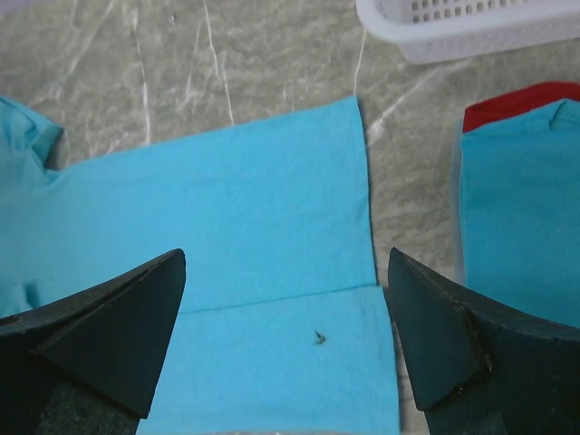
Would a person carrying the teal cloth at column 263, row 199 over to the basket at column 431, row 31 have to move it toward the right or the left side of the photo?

right

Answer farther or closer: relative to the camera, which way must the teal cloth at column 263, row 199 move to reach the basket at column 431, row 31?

closer

